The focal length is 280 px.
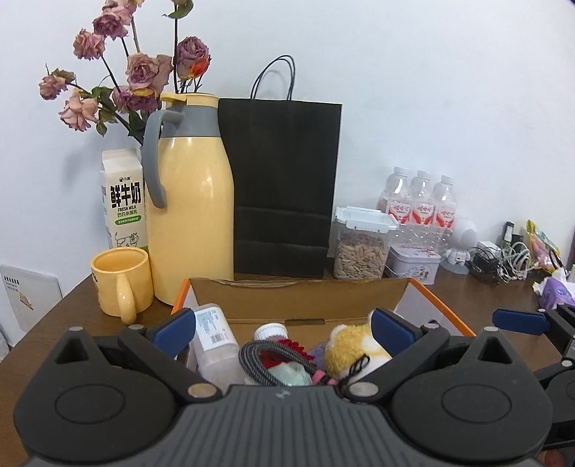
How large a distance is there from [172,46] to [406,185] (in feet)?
2.05

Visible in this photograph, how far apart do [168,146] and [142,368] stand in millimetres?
331

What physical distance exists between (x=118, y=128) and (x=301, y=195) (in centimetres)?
47.8

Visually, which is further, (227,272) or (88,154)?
(88,154)

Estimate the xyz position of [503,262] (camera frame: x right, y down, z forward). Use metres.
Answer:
(0.591, 0.074, 0.584)

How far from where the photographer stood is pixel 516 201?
607 mm

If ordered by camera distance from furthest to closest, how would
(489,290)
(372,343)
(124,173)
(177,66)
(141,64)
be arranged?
(489,290) > (124,173) > (177,66) > (141,64) > (372,343)

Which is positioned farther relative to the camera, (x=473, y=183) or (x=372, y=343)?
(x=473, y=183)

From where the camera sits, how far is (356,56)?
50.8cm

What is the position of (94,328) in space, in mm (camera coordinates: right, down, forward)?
(-274, 133, 304)

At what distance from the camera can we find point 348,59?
51.0 centimetres

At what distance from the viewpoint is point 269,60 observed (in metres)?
0.51

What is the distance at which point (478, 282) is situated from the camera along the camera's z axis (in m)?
0.55

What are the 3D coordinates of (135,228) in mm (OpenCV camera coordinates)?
(-280, -10, 453)

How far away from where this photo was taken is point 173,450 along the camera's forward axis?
0.118 ft

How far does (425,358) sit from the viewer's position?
0.232 feet

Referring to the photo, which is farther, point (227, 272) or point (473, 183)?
point (473, 183)

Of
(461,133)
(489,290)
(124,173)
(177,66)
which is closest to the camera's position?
(177,66)

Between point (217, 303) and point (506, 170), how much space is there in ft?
2.61

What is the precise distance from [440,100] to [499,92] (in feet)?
0.73

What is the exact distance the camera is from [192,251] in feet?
1.22

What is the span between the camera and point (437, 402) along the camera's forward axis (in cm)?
4.8

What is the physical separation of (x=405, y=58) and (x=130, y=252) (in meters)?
0.69
